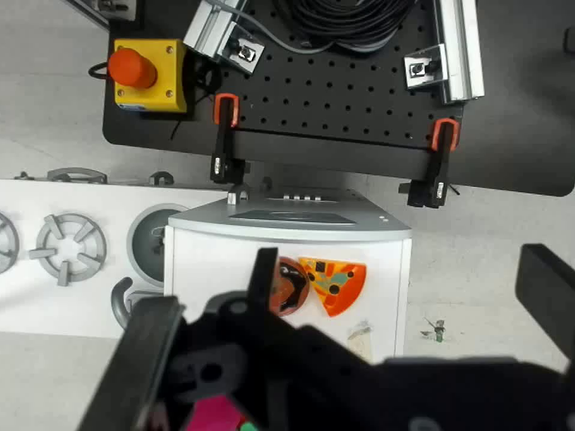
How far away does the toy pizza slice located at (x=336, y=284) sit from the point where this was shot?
440 millimetres
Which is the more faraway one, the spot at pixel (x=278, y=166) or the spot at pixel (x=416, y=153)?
the spot at pixel (x=278, y=166)
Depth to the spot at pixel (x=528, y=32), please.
510 millimetres
